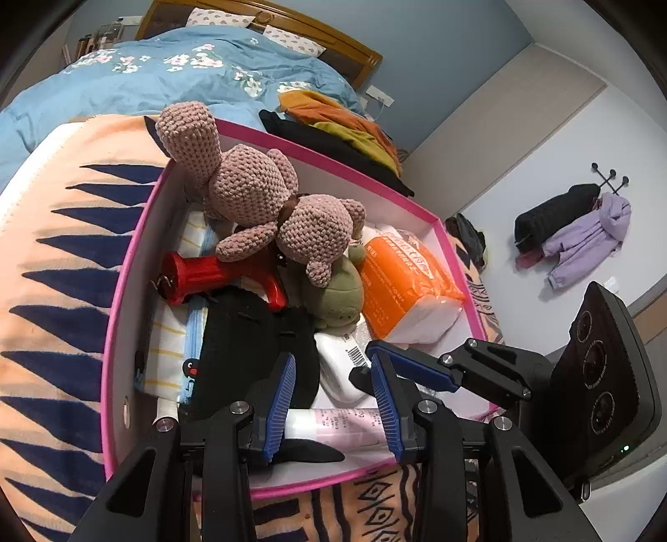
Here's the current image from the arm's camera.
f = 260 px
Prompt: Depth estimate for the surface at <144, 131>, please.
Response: I'd estimate 22.6 cm.

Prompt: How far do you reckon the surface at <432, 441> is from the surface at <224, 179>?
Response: Roughly 17.3 cm.

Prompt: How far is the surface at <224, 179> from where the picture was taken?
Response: Approximately 14.3 cm.

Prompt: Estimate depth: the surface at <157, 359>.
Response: Close to 12.9 cm.

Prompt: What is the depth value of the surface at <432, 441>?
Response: Somewhere near 6.1 cm.

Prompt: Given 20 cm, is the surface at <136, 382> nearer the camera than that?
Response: Yep.

